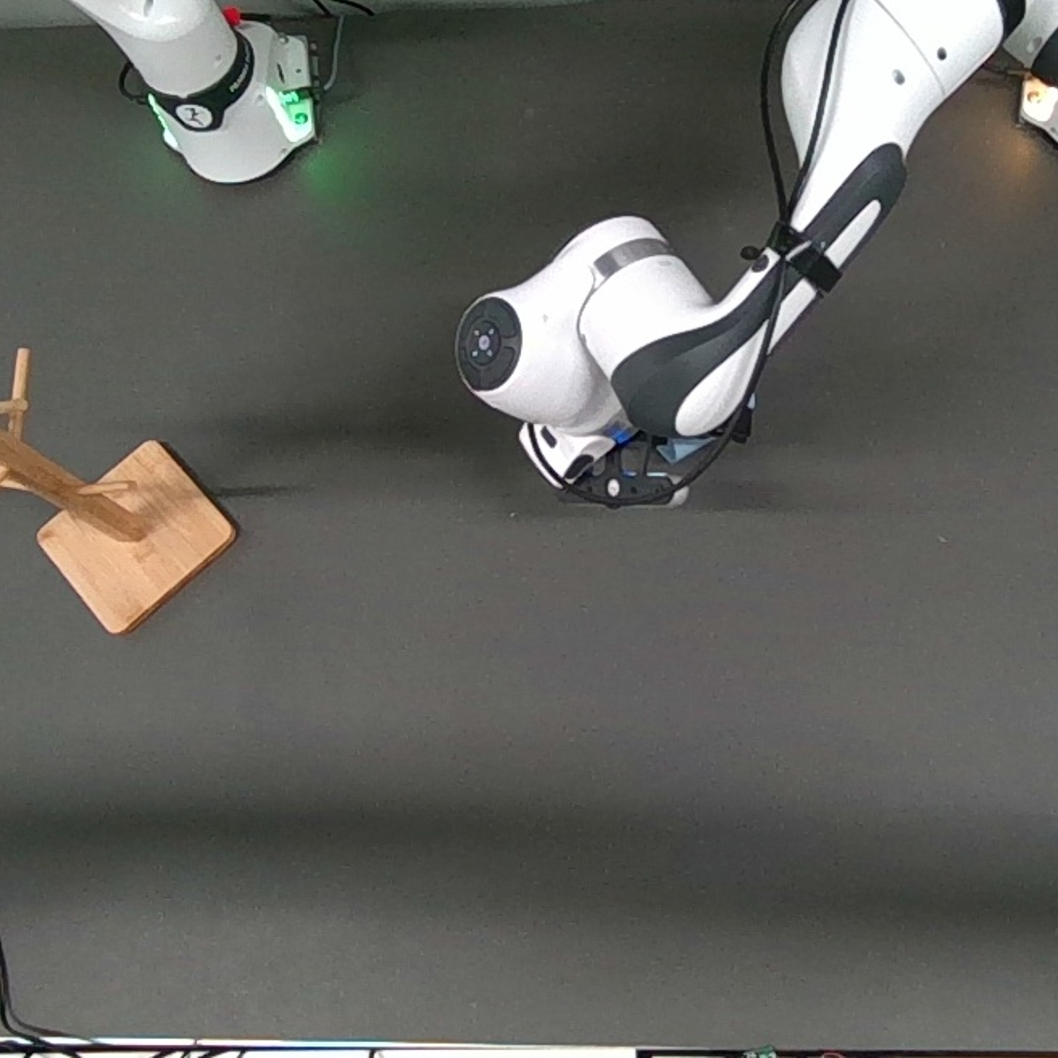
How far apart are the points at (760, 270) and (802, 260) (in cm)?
2.9
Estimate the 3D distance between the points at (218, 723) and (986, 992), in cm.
75.9
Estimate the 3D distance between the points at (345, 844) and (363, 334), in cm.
54.5
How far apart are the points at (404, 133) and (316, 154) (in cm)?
10.8
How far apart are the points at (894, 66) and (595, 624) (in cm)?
60.1
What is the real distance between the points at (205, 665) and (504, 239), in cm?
56.7
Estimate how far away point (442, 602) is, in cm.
107.6
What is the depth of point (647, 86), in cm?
127.6
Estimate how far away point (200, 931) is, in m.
0.972
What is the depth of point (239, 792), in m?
1.012
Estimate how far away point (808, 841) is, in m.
0.982
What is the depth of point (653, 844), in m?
0.985
